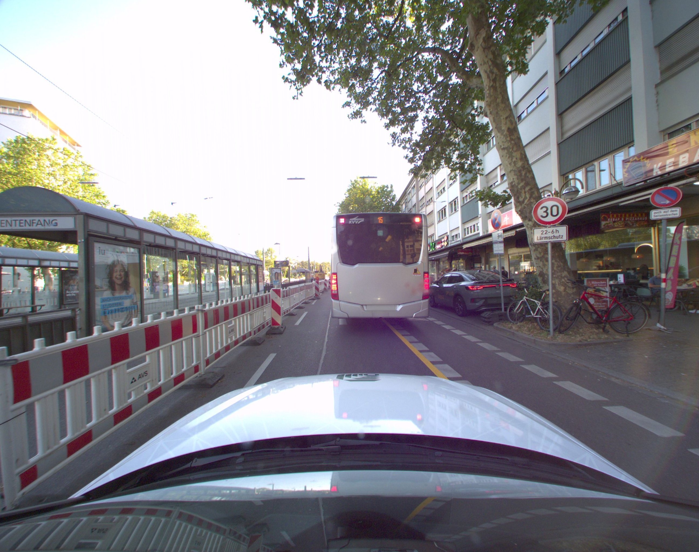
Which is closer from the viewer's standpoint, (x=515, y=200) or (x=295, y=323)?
(x=515, y=200)

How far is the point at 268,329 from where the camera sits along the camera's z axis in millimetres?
7023

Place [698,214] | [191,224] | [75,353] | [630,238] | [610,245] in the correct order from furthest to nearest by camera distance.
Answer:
[191,224] > [610,245] > [630,238] > [698,214] > [75,353]

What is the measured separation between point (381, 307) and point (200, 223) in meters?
75.5

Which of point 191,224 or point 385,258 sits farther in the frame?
point 191,224

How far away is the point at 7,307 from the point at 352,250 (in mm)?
16223

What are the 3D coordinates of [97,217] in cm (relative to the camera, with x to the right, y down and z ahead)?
(-490, -108, 499)

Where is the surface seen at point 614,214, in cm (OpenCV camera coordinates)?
(862, -194, 865)

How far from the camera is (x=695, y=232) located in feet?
27.0

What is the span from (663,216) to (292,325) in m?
12.4

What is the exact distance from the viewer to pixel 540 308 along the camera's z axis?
244 inches

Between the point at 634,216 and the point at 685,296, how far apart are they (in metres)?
2.96

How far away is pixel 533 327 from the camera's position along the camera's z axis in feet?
20.8

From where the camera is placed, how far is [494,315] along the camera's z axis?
7.60 metres

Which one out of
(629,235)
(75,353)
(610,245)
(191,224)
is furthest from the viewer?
(191,224)

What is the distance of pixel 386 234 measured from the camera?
6.60 meters

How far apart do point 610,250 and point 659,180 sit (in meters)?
12.8

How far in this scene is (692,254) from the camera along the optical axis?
8214 mm

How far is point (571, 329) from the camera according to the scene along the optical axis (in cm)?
586

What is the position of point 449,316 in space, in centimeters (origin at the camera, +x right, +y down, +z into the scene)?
(344, 151, 947)

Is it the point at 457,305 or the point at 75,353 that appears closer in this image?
the point at 75,353

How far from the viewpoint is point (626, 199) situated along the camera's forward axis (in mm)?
7525

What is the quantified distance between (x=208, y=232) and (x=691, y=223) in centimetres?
7749
